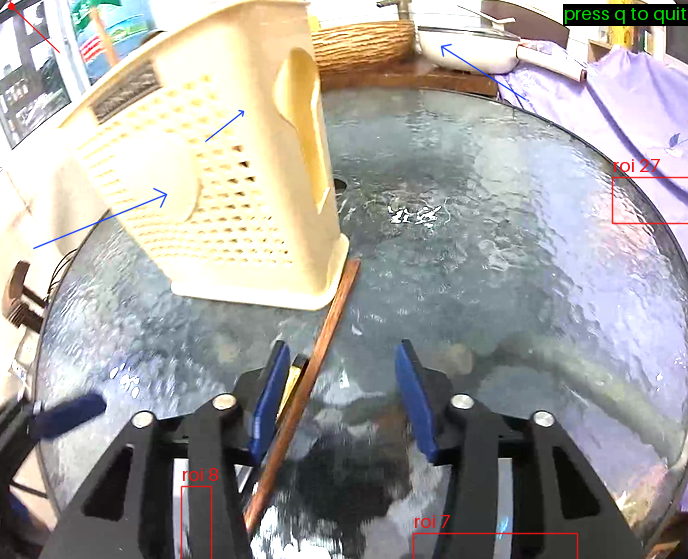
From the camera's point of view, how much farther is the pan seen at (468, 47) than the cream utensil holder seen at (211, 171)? ~351 millimeters
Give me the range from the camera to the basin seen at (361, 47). ~550 millimeters
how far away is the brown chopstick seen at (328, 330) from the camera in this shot ~153 millimeters
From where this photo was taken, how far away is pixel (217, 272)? ~166 millimeters
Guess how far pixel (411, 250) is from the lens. ~190 millimeters
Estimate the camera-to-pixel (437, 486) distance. ~99 millimeters
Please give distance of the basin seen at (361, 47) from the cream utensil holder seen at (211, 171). ~708 millimeters
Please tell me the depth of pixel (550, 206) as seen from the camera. ~198 millimeters
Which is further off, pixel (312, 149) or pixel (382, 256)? pixel (382, 256)
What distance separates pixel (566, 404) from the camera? ~107 millimeters
